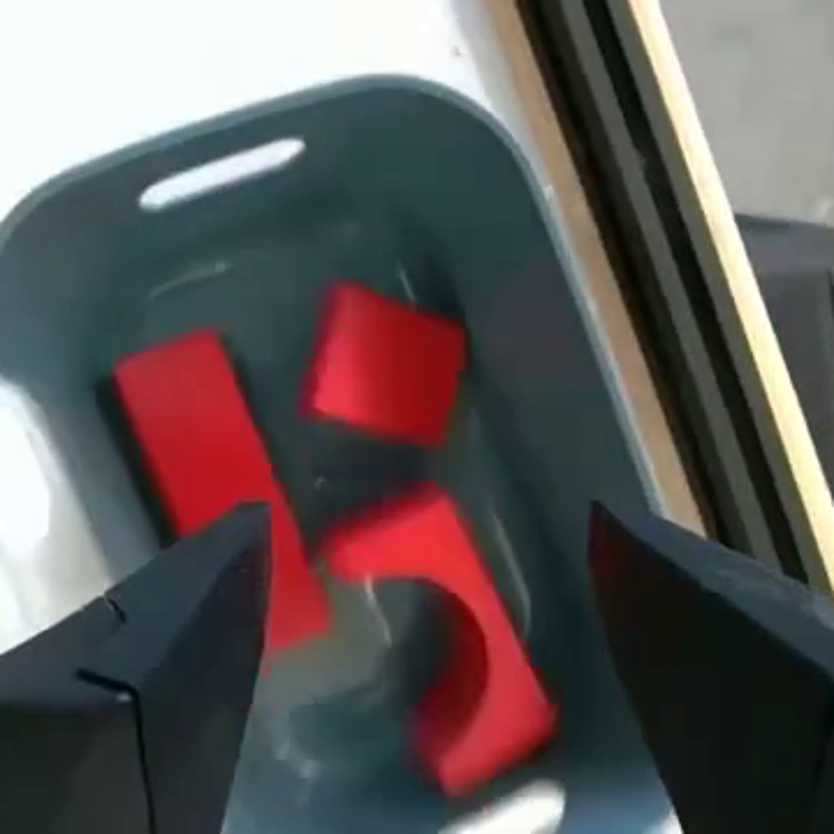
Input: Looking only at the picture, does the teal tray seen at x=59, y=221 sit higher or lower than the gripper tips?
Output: higher
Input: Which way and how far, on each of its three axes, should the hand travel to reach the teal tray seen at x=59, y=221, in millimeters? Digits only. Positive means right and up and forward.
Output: -65, 41, 35
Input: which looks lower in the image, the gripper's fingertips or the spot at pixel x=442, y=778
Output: the spot at pixel x=442, y=778
